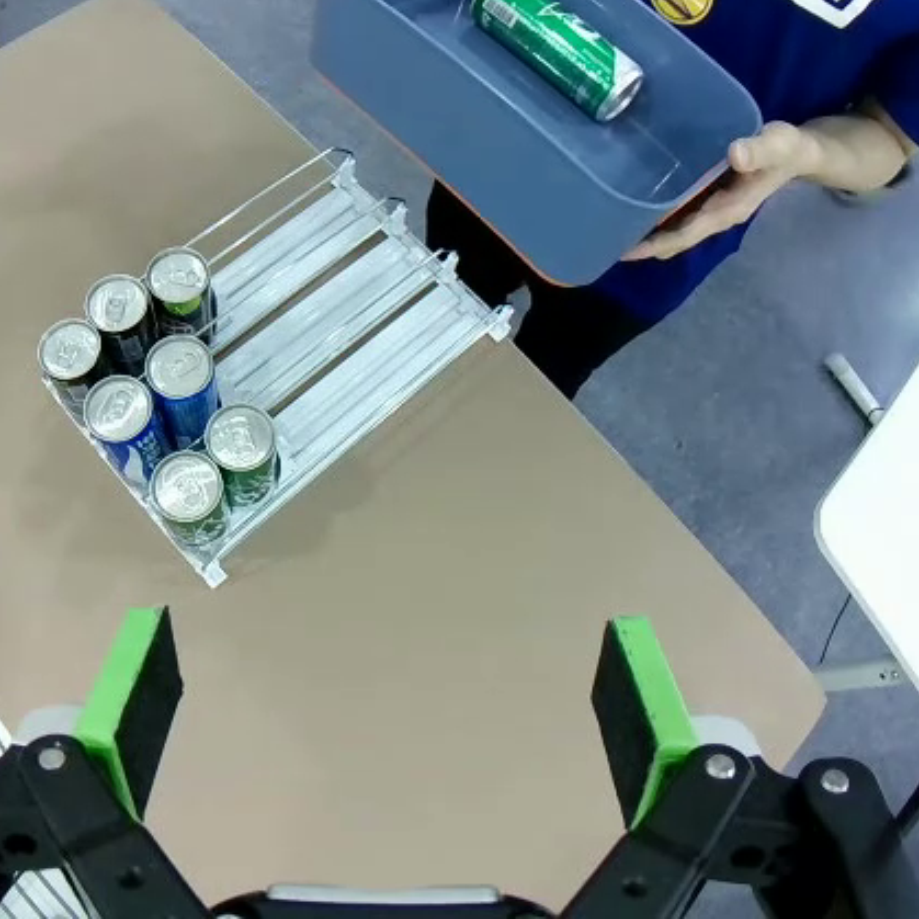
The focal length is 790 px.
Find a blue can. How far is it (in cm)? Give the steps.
Pixel: (178, 360)
Edge pixels: (157, 400), (213, 380)
Apparent span = √((213 - 157)² + (400 - 380)²) = 59 px
True span ≈ 4.4 cm
Distance from the camera = focal length · true span / apparent span = 790 · 4.4 / 59 = 58.9 cm
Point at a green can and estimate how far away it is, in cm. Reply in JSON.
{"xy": [514, 9], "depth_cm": 51.4}
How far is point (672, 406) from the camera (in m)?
1.809
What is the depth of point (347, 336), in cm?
74.6
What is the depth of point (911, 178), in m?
2.241
